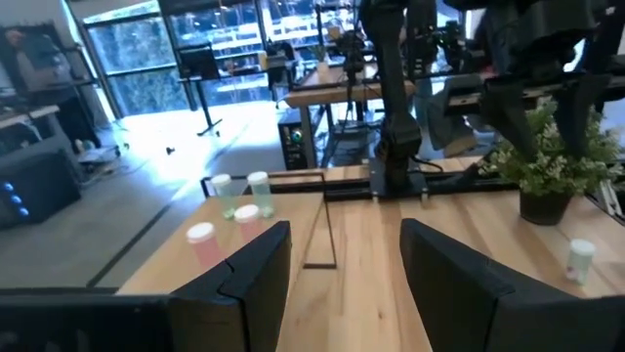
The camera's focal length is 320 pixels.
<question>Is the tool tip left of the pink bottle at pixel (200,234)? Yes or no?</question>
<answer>No</answer>
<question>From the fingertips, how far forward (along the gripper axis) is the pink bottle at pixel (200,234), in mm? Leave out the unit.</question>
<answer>183</answer>
